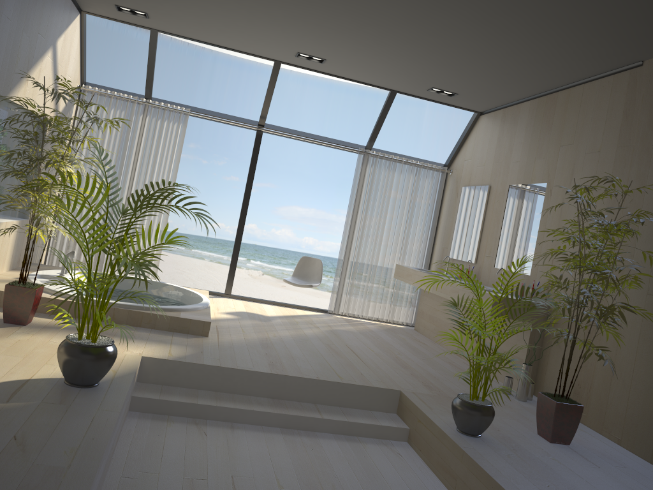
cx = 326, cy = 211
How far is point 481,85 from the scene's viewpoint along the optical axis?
5.67 meters

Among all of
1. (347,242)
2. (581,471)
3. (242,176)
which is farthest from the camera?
(242,176)

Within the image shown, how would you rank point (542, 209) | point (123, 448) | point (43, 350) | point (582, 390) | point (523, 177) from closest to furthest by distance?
1. point (123, 448)
2. point (43, 350)
3. point (582, 390)
4. point (542, 209)
5. point (523, 177)

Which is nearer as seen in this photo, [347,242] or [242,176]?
[347,242]

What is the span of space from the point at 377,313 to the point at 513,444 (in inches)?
147

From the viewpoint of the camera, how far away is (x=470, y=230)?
21.0ft

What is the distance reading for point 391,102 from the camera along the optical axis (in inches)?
261

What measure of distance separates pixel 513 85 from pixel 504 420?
125 inches

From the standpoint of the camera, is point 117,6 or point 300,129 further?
point 300,129

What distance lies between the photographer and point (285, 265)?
1717 cm

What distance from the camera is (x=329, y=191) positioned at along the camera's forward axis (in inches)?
681

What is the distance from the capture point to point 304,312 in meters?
6.81

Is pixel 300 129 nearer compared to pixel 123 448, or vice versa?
pixel 123 448

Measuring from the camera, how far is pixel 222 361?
156 inches

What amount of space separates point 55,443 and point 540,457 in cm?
257

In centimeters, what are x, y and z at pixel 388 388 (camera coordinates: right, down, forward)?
(45, 129, 410)

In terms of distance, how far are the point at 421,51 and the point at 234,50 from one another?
85.1 inches

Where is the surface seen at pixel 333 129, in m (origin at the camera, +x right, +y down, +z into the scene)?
(0.21, -2.51, 17.33)

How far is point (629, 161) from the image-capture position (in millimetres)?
4222

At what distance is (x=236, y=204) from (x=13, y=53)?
41.9 ft

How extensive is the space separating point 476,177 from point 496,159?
1.39ft

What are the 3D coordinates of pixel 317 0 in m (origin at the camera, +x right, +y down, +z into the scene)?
(-0.07, -1.61, 4.34)

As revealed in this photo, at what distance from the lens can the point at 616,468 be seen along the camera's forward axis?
3.31 m
